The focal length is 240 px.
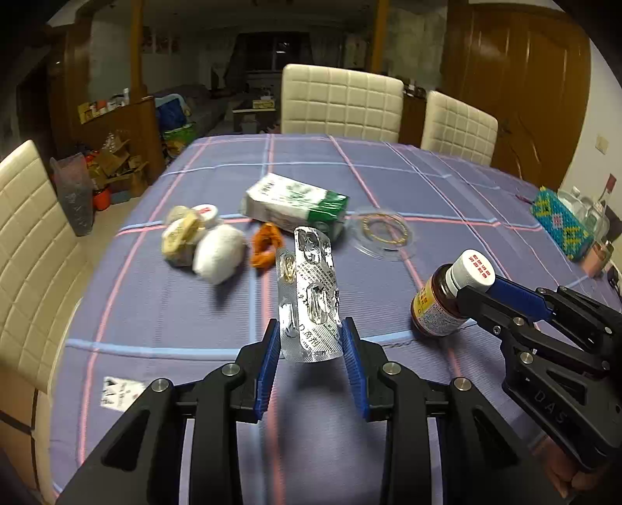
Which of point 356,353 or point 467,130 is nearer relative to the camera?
point 356,353

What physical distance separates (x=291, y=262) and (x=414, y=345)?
0.12 metres

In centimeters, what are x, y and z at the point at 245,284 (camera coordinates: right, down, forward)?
(-5.7, 1.8, 20.3)

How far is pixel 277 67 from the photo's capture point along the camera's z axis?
4.30m

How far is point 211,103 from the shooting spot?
3566 mm

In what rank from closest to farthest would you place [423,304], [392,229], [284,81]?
[423,304], [392,229], [284,81]

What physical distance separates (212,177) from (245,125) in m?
3.03

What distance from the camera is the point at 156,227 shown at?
250 mm

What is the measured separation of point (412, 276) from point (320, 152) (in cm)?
33.6

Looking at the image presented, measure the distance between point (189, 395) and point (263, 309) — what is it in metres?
0.12

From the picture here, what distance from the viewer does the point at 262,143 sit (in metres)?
0.47

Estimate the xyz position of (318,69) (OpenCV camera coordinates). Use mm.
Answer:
(21, -576, 535)

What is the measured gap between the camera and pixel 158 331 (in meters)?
0.16

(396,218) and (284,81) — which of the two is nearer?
(396,218)

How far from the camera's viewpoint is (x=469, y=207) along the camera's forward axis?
0.36 m

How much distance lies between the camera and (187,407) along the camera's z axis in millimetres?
62

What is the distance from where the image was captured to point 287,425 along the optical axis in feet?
0.41

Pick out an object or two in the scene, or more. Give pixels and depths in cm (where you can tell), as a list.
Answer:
- white wad [219, 256]: 17.1 cm
- beaded box [560, 225]
- silver blister pack [311, 287]: 11.7 cm
- clear round lid [384, 232]
- purple checked tablecloth [175, 310]: 17.6 cm
